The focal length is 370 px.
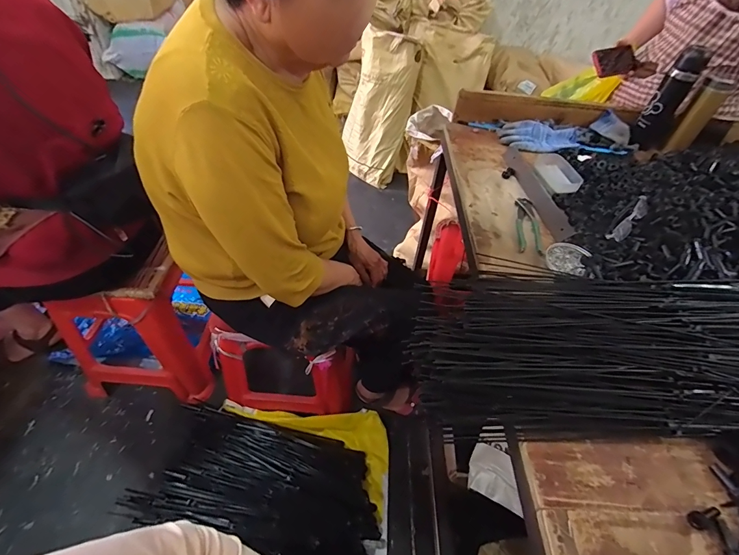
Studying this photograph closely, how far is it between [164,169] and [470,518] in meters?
1.11

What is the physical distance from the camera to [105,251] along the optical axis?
79.1 centimetres

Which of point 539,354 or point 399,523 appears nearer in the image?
point 539,354

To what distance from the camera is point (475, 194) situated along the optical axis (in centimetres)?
79.6

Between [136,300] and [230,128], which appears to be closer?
[230,128]

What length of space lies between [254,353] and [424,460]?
643 millimetres

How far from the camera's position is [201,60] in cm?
43.0

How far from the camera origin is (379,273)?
885 millimetres

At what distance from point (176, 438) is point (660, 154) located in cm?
149.2

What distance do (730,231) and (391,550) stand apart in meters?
1.05

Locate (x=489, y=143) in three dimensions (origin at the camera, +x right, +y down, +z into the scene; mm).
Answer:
(301, -334, 931)

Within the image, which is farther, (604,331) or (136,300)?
(136,300)

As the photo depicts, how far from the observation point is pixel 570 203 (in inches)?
30.38

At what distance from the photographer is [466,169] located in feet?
2.80

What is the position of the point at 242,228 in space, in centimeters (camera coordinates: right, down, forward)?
(-18.9, -7.3, 55.5)

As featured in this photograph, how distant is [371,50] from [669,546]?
5.831ft

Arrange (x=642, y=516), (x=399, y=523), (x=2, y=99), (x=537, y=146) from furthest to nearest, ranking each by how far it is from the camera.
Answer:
(x=399, y=523) → (x=537, y=146) → (x=2, y=99) → (x=642, y=516)

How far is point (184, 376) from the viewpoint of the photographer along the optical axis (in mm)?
1137

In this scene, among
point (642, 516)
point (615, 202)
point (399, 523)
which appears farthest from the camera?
point (399, 523)

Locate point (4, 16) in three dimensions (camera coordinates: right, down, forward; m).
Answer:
(-0.567, -0.405, 0.579)

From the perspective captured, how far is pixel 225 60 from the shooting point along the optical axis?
456mm

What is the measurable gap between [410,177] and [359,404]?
2.563ft

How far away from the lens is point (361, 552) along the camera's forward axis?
36.09 inches
